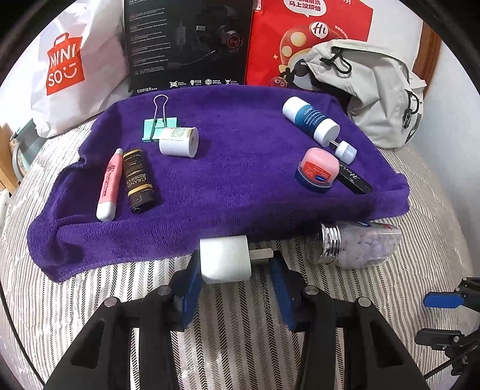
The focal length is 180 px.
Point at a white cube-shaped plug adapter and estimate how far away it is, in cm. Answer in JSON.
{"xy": [226, 259], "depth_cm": 10.0}
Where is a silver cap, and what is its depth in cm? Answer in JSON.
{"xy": [330, 243], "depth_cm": 10.6}
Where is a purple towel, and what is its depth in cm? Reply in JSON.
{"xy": [234, 168], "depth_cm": 17.0}
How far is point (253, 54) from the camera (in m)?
0.23
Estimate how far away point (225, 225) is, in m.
0.10
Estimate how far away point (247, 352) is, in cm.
9.1
